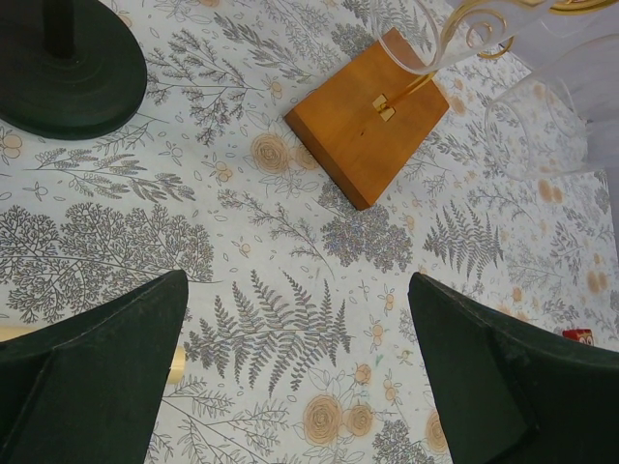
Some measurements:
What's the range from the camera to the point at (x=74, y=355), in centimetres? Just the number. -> 7.6
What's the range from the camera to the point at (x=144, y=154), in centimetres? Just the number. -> 28.9
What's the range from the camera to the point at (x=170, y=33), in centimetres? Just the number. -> 32.0
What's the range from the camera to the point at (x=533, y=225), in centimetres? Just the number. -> 56.6
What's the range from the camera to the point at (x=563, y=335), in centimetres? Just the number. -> 54.6
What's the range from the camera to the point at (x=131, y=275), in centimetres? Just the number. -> 26.7
